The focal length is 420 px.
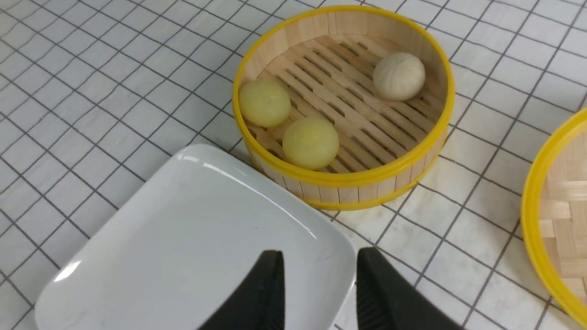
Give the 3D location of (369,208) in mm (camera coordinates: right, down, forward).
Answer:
(67, 36, 418)

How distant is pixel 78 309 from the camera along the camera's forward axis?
0.400 meters

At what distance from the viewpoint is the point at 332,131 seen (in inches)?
15.91

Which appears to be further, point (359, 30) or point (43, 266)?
point (359, 30)

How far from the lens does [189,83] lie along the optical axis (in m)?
0.542

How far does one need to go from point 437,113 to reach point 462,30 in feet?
0.550

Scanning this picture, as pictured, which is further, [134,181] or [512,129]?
[134,181]

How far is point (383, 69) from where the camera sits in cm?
43.1

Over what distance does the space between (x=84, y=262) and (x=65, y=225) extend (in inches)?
2.59

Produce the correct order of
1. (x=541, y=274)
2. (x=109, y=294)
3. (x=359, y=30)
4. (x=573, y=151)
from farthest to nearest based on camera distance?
1. (x=359, y=30)
2. (x=109, y=294)
3. (x=573, y=151)
4. (x=541, y=274)

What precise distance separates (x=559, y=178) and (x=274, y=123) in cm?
27.3

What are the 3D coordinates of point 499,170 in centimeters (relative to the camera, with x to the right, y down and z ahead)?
(19.7, -0.2, 41.9)

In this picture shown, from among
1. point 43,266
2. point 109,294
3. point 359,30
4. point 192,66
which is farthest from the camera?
point 192,66

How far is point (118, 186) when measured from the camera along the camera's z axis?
0.474 m

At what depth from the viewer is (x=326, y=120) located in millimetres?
441

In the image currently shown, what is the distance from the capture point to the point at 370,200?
15.96 inches

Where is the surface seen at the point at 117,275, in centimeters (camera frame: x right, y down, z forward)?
(-18.3, 10.2, 41.4)

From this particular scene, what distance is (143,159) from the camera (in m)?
0.489

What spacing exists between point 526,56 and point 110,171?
1.650 ft

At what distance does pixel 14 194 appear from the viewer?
1.606 feet

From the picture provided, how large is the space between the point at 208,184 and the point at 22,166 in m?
0.248
